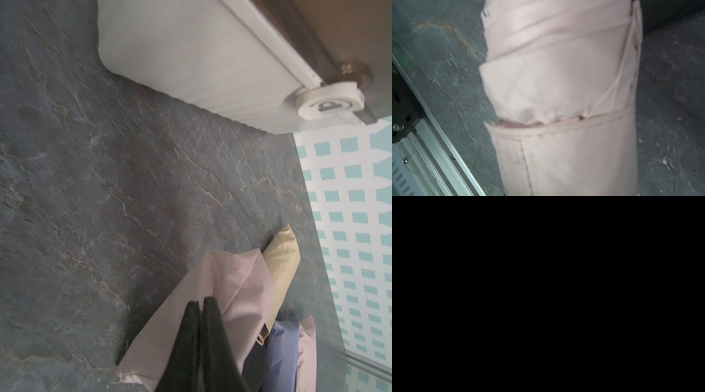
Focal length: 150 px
What's the front-to-back distance from the point at <700, 174> to the point at <401, 10>, relative to the camera in millimeters? Tell me briefly. by 102 millimetres
Need depth of the point at <651, 106> from the camera. (Unit: millimeters) Tell me briefly. Depth: 162 millimetres.
quick q: the point at <660, 74> under 300 millimetres from the cam? yes
What's the depth of the pink umbrella at <558, 36> in this frame in millimeters? Tell me briefly. Depth: 44 millimetres.
What distance separates the point at <696, 121> from the camera in millimeters? Answer in a sentence. I'd estimate 151 millimetres.
does the point at <674, 14> sit closer to the lens than the point at <657, 152> does yes
